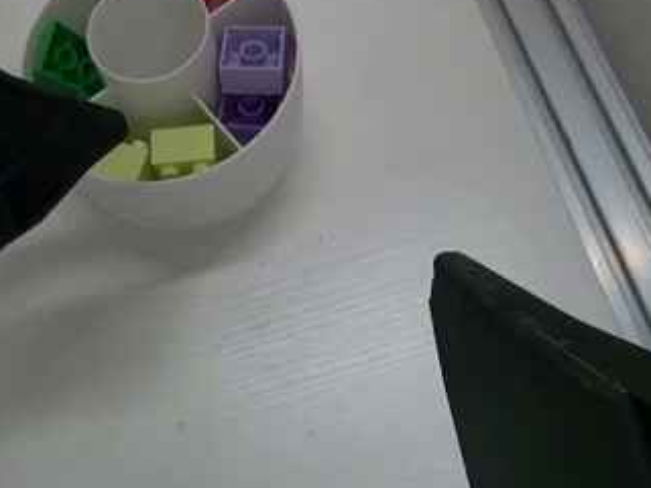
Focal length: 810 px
Input: What's the z-distance of the purple lego at (251,64) from the camera (mm)? Return JSON.
Output: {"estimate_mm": 410}
Input: What's the z-distance of the pale green lego at (133,159) from the camera (mm)? Return JSON.
Output: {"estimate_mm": 399}
Input: What's the minimum gripper opening that fits around the purple lego at (251,64) (mm)? Return JSON.
Output: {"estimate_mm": 34}
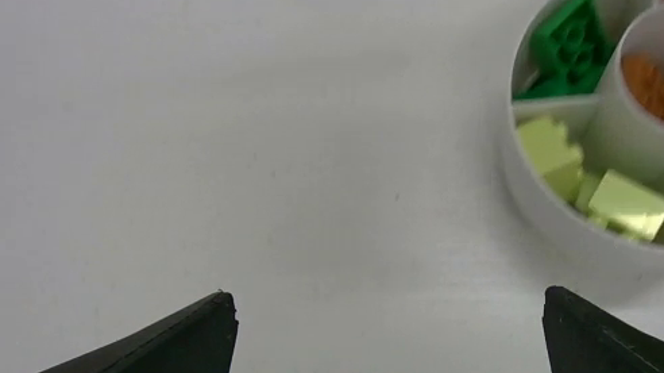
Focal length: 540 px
Input: What's the z-distance of the pale yellow-green lego at (554,157) from the camera (mm)? Return JSON.
Output: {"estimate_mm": 243}
Input: What's the minimum gripper opening that fits around the pale yellow-green lego at (554,157) (mm)? Return JSON.
Output: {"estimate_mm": 21}
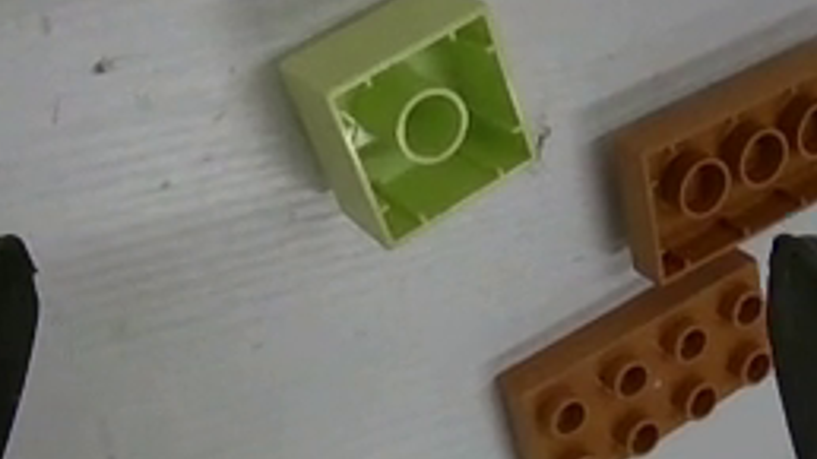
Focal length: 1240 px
Input: What's the z-distance of the green lego at (406,96) from the camera (mm)? Return JSON.
Output: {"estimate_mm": 201}
Input: What's the minimum gripper opening that fits around the green lego at (406,96) (mm)? Return JSON.
Output: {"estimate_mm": 34}
